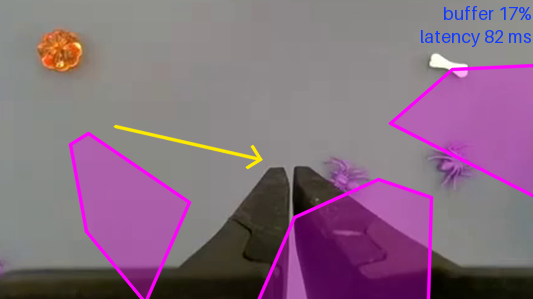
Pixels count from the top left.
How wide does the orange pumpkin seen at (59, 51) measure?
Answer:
I'd estimate 2.5cm.
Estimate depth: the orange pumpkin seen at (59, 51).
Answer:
About 22.9cm.
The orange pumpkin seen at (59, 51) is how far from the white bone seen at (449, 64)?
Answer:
It's about 24.0cm.
